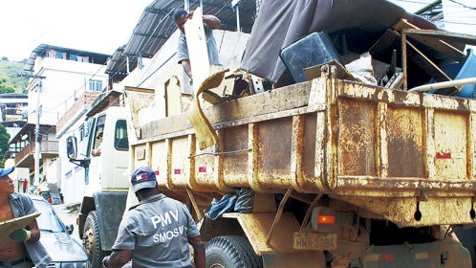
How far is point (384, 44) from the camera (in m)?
4.484
